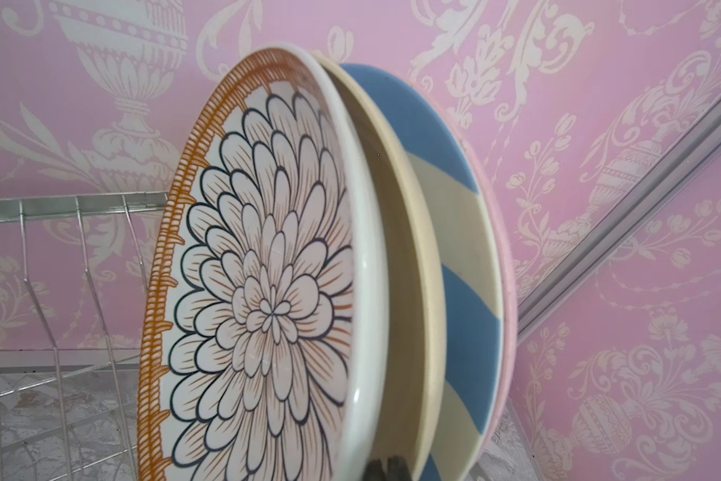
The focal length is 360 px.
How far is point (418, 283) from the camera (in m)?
0.102
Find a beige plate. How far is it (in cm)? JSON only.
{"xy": [417, 332], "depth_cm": 10.2}
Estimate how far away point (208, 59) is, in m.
0.277
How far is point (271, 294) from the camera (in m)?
0.169
